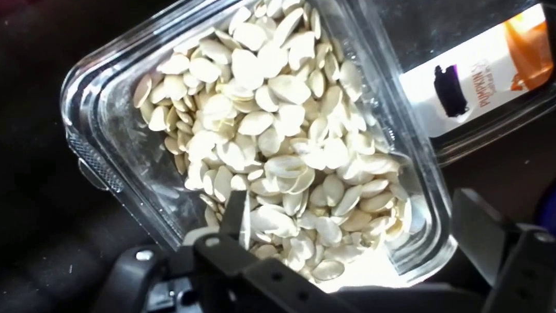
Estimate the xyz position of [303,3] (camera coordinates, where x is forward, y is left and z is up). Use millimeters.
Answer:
(169, -11, 68)

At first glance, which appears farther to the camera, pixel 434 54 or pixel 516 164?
pixel 516 164

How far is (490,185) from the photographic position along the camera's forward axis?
0.906 feet

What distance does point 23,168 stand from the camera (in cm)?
23.8

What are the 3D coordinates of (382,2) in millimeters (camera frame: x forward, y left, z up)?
(213, -59, 87)

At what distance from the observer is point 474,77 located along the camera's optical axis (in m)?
0.24

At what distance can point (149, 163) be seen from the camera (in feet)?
0.66

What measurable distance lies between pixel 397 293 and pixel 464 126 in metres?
0.19

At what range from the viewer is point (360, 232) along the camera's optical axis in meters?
0.22

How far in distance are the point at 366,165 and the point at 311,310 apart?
137 millimetres

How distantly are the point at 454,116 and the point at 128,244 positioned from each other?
24.1 cm

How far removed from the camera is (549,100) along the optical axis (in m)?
0.25

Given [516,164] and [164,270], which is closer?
[164,270]

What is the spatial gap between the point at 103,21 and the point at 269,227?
14.5cm

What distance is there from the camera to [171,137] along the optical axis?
8.23 inches

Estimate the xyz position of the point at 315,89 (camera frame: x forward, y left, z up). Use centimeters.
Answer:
(18.6, -1.8, 3.3)

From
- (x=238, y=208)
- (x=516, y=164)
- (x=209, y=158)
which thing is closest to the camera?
(x=238, y=208)

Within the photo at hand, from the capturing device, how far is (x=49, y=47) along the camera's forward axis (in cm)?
21.0

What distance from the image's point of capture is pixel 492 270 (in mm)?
130

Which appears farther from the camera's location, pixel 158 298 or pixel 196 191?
pixel 196 191

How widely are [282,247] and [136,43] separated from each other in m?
0.13

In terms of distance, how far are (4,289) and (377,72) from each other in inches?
11.66

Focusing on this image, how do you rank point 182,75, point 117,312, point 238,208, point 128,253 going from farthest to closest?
point 182,75, point 238,208, point 128,253, point 117,312
